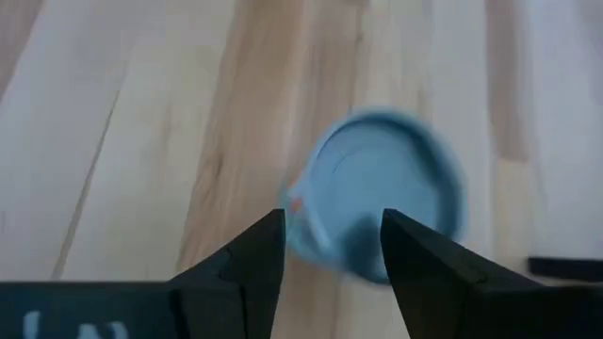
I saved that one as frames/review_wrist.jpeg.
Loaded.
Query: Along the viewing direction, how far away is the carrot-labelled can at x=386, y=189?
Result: 11.0cm
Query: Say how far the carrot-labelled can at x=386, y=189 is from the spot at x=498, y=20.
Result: 19.1cm
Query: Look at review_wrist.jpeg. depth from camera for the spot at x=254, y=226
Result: 9.0cm
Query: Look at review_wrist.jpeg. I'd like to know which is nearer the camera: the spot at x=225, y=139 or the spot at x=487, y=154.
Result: the spot at x=225, y=139
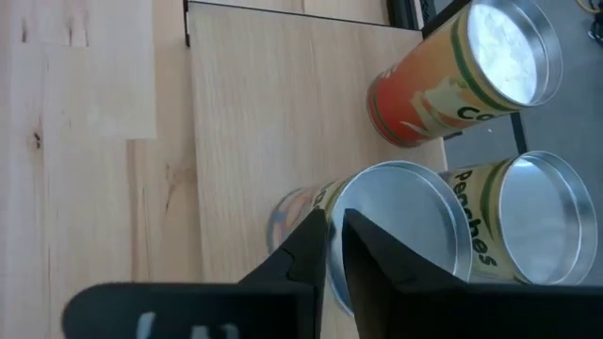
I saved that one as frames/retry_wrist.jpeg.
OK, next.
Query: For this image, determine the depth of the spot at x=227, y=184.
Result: 19.1cm
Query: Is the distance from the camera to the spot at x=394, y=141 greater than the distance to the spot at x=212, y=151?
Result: yep
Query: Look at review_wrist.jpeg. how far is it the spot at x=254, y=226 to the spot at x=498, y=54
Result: 21.3cm
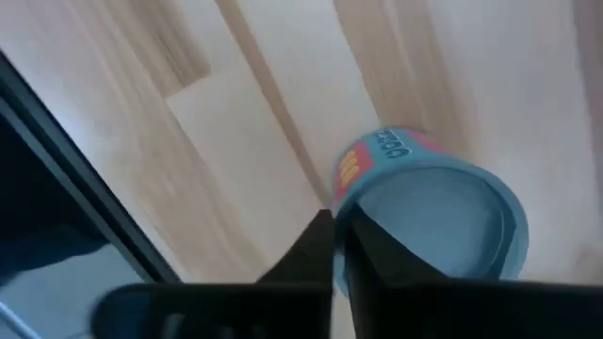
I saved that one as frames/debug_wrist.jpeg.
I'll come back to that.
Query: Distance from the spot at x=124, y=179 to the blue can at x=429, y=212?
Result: 14.7cm
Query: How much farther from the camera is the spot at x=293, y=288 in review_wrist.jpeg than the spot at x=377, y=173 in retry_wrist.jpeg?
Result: 2.4cm
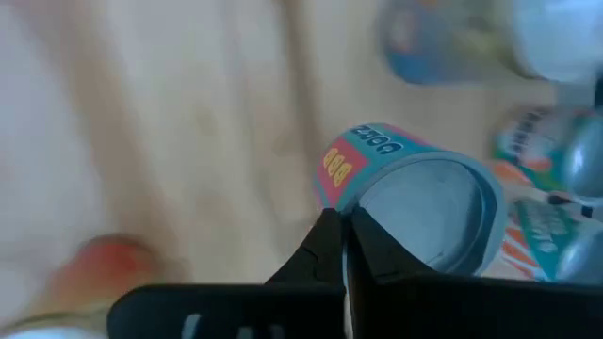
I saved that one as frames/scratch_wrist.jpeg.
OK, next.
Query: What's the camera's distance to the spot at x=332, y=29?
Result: 18.9cm
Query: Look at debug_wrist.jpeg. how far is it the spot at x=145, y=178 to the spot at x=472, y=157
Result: 15.9cm
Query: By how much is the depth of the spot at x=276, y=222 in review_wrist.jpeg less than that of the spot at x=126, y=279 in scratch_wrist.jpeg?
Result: 10.9cm
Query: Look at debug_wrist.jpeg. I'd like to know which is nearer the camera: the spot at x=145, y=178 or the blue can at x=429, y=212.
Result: the blue can at x=429, y=212
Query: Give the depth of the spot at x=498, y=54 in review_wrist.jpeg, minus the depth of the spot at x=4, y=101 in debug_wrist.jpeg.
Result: 5.9cm
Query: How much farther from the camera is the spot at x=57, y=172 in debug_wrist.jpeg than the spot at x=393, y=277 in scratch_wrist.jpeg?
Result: 10.0cm
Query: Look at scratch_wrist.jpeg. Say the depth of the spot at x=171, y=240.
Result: 23.7cm
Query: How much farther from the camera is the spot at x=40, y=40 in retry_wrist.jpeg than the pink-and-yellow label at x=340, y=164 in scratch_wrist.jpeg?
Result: 9.2cm
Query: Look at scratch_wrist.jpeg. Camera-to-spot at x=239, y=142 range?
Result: 23.4cm
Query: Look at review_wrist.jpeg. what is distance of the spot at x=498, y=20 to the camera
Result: 21.7cm
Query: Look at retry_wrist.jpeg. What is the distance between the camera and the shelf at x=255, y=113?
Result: 20.5cm
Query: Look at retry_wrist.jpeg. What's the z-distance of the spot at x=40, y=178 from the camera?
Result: 19.7cm
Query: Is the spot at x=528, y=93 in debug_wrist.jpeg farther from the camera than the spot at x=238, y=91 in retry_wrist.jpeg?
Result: nope
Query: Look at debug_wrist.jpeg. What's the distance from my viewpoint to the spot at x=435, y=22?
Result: 12.3cm
